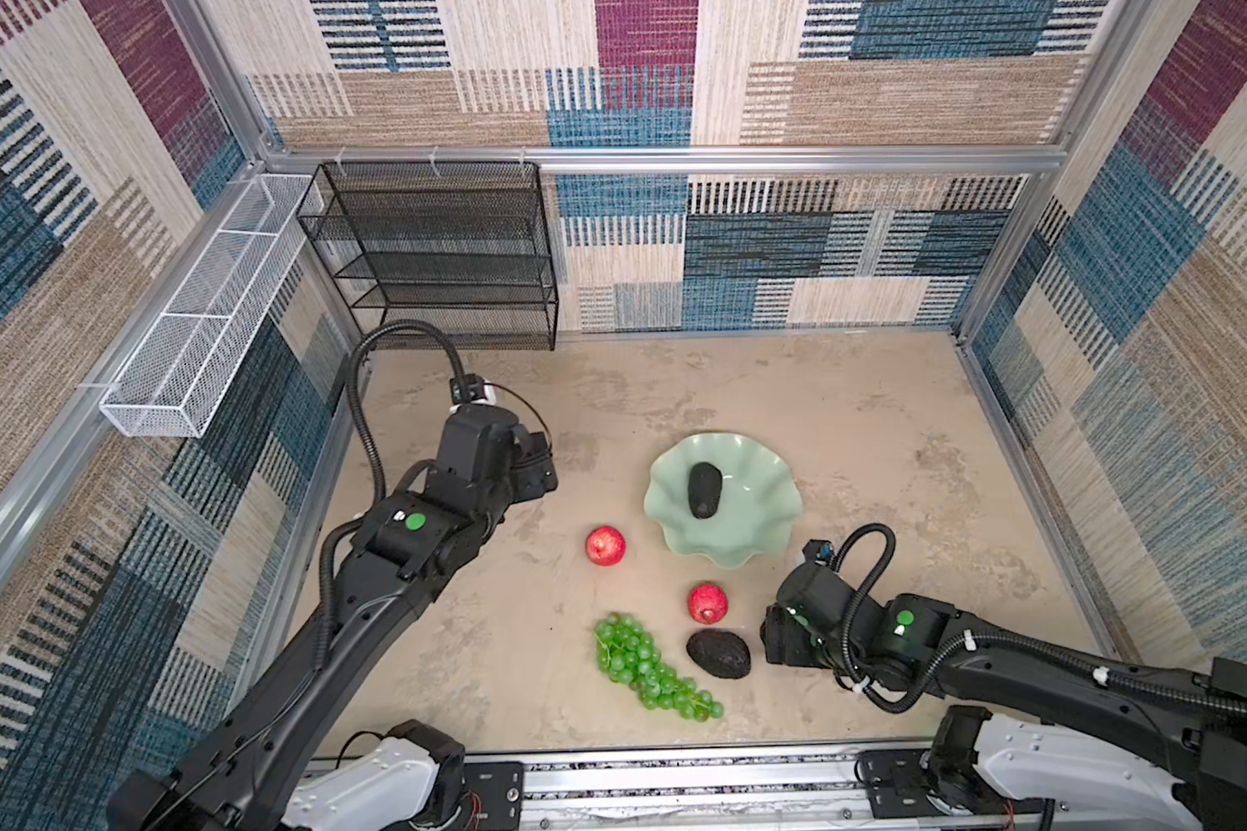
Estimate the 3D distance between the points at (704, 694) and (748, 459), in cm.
35.2
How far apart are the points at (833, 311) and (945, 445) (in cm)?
33.8
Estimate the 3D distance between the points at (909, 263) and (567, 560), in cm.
80.5
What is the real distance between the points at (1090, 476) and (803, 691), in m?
0.543
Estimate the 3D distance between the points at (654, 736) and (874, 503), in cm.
48.7
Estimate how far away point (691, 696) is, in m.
0.807
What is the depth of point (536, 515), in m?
0.994
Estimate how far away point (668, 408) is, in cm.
112.0
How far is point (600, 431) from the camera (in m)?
1.091
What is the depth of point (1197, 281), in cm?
74.8
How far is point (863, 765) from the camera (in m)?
0.764
